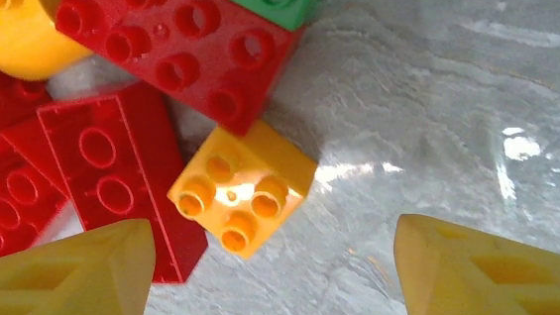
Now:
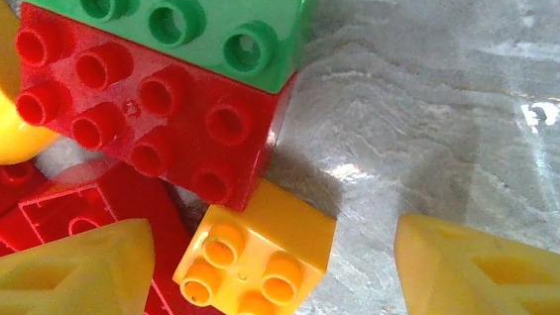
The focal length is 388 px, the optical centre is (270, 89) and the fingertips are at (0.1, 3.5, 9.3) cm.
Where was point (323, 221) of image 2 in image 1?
[307, 161]
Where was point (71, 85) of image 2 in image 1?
[109, 4]
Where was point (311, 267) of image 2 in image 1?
[294, 193]
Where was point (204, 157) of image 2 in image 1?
[221, 80]
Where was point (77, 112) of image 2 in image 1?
[114, 26]
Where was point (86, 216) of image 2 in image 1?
[100, 127]
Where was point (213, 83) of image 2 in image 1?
[239, 15]
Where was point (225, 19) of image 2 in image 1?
out of view
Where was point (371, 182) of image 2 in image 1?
[353, 132]
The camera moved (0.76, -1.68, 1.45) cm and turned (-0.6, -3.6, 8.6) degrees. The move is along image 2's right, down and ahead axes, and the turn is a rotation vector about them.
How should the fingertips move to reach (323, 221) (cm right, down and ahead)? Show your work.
In image 1: (307, 161)
Lens distortion: small
Corrected for the turn = (307, 161) rotated by (0.6, 3.6, -8.6) degrees = (342, 149)
Disparity in y = 149 - 221 = -72 px
Pixels from centre = 149 - 89 = 60 px
Depth = (focal length × move down - pixels from centre × move ahead) / disparity = (388 × (-1.68) - 60 × 1.45) / (-72) = (-651.84 - 87) / (-72) = -738.84 / (-72) = 10.3 cm
Right of the camera = (x - centre x) × depth / focal length = (323 - 270) × 10.3 / 388 = 1.4 cm
Down from the camera = (y - centre y) × depth / focal length = (221 - 89) × 10.3 / 388 = 3.5 cm
Offset = (right, down, depth) - fingertips = (1.4, 3.5, 10.3) - (0.1, 3.5, 9.3) = (1.3, 0.0, 1.0) cm
Between the fingers? maybe
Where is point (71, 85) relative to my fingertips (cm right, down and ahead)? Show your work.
In image 1: (109, 4)
Lens distortion: small
Corrected for the turn = (109, 4) rotated by (0.6, 3.6, -8.6) degrees = (126, 25)
Disparity in y = 25 - 85 = -60 px
Pixels from centre = 25 - 89 = -64 px
Depth = (focal length × move down - pixels from centre × move ahead) / disparity = (388 × (-1.68) - (-64) × 1.45) / (-60) = (-651.84 - (-92.8)) / (-60) = -559.04 / (-60) = 9.3 cm
Right of the camera = (x - centre x) × depth / focal length = (71 - 270) × 9.3 / 388 = -4.8 cm
Down from the camera = (y - centre y) × depth / focal length = (85 - 89) × 9.3 / 388 = -0.1 cm
Offset = (right, down, depth) - fingertips = (-4.8, -0.1, 9.3) - (0.1, 3.5, 9.3) = (-4.9, -3.6, 0.0) cm
Between the fingers? no
